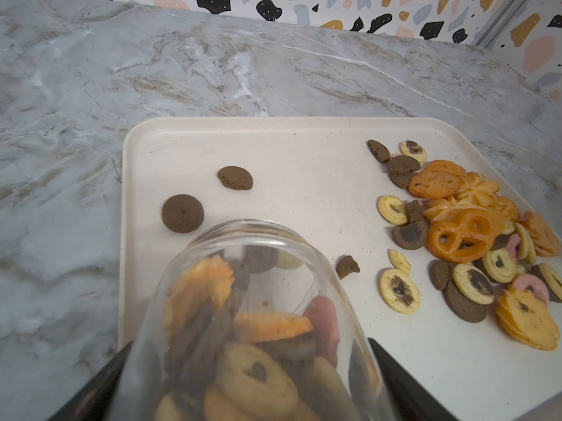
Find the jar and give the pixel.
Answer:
(250, 291)

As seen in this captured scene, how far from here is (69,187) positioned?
15.3 centimetres

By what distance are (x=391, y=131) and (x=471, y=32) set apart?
0.557 meters

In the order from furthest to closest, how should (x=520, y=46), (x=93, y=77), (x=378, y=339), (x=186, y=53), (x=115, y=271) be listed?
(x=520, y=46) > (x=186, y=53) > (x=93, y=77) > (x=378, y=339) > (x=115, y=271)

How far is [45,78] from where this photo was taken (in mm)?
202

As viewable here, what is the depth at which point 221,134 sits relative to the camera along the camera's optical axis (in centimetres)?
22.2

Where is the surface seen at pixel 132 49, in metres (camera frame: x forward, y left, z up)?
(0.262, 0.173, 0.175)

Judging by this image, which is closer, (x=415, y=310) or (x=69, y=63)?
(x=415, y=310)

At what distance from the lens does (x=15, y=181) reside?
0.473 ft

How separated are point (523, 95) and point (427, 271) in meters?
0.515

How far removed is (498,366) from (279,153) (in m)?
0.219

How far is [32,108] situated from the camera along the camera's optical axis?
18.0cm

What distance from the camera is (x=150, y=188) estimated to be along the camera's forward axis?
0.168 m

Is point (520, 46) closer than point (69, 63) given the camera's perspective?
No

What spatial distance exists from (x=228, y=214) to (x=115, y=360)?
112 mm

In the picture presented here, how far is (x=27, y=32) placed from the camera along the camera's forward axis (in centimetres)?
23.0

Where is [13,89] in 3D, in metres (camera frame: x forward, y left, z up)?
(0.185, 0.234, 0.100)

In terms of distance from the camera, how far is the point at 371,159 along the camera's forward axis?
0.869 ft
